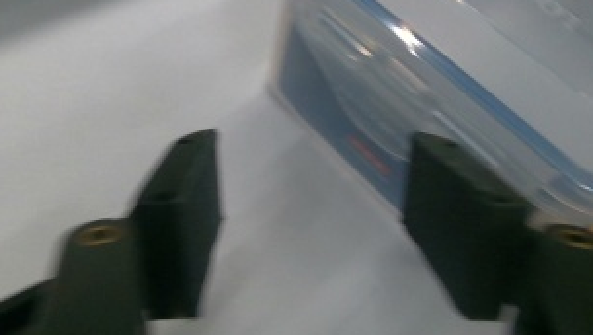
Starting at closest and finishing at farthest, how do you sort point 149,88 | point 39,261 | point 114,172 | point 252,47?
point 39,261 → point 114,172 → point 149,88 → point 252,47

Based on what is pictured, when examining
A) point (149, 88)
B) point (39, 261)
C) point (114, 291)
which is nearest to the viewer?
point (114, 291)

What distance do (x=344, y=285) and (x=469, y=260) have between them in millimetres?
68

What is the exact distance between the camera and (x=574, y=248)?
0.072m

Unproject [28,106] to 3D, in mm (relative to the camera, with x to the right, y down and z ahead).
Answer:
(-100, -23, 155)

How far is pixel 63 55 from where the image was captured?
0.555ft

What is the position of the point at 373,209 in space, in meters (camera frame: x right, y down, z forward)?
(0.029, 0.016, 0.164)

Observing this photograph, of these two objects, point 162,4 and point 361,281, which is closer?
point 361,281

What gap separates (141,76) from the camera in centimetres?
17.2

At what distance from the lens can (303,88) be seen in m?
0.161

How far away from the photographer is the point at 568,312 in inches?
2.36

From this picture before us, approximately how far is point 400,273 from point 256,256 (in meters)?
0.052

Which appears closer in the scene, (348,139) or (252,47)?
(348,139)

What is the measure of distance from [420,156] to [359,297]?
66mm

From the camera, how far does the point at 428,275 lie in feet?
0.506

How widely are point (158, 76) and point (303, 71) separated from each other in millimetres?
62

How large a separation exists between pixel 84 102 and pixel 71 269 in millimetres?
115

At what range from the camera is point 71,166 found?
0.146 m

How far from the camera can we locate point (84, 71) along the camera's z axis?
168 mm

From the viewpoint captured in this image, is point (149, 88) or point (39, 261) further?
point (149, 88)

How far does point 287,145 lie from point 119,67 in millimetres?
76

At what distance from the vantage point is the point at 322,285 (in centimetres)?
14.4

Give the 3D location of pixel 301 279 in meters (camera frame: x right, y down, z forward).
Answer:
(0.002, 0.038, 0.143)
